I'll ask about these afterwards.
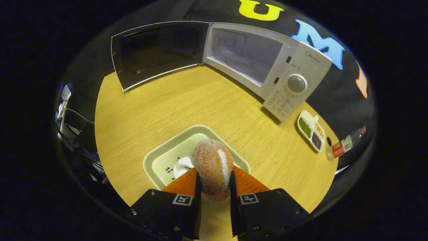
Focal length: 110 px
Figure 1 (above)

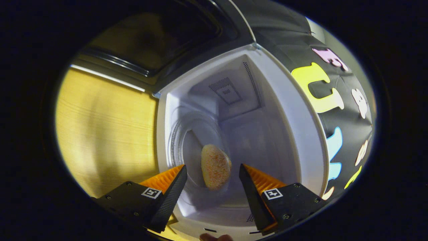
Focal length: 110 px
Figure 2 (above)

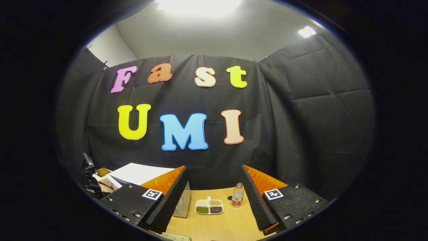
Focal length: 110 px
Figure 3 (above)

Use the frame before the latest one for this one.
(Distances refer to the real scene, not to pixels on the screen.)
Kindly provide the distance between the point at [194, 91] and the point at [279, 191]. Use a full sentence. The direct distance between the point at [194, 91] and the point at [279, 191] works out to 224 millimetres.
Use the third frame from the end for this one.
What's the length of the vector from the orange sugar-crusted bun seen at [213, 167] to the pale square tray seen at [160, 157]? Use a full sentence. Between the orange sugar-crusted bun seen at [213, 167] and the pale square tray seen at [160, 157], the distance is 113 millimetres.
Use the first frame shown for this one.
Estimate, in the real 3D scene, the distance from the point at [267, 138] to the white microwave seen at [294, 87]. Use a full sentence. The distance of the point at [267, 138] from the white microwave seen at [294, 87] is about 141 millimetres.
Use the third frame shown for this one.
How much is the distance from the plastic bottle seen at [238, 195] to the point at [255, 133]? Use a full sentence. The straight-line distance between the plastic bottle seen at [238, 195] and the point at [255, 133] is 590 millimetres.
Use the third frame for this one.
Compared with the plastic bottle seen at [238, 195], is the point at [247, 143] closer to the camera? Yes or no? No.
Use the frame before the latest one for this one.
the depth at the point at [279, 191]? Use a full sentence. Judging by eye, the point at [279, 191] is 61 millimetres from the camera.
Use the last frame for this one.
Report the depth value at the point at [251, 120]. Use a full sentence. From where the picture was taken, the point at [251, 120] is about 866 millimetres away.
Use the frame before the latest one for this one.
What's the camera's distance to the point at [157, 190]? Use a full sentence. Relative to the camera, the point at [157, 190] sits at a depth of 68 millimetres.
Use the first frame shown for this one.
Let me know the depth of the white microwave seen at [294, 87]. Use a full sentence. Measured from the camera, the white microwave seen at [294, 87] is 160 millimetres away.
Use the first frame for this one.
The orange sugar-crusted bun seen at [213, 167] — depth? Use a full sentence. The camera sees the orange sugar-crusted bun seen at [213, 167] at a depth of 110 millimetres.
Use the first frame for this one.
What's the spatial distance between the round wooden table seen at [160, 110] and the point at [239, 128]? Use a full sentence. A string stretched from the round wooden table seen at [160, 110] to the point at [239, 128] would measure 184 millimetres.
